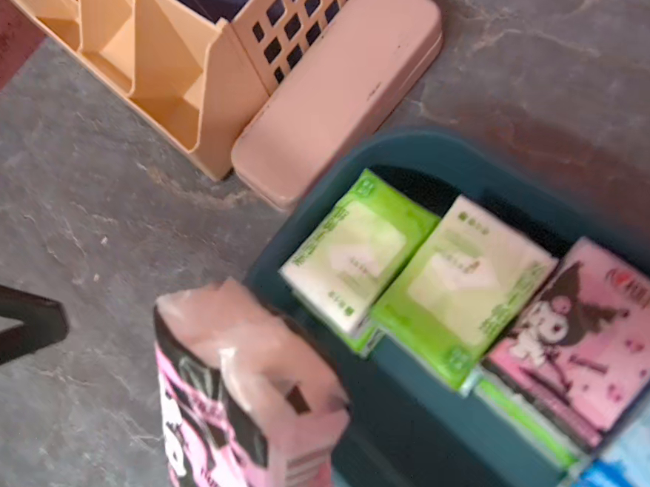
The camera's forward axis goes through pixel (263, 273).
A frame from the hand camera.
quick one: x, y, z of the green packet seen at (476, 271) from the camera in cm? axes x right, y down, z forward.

(10.2, 0.3, 23.8)

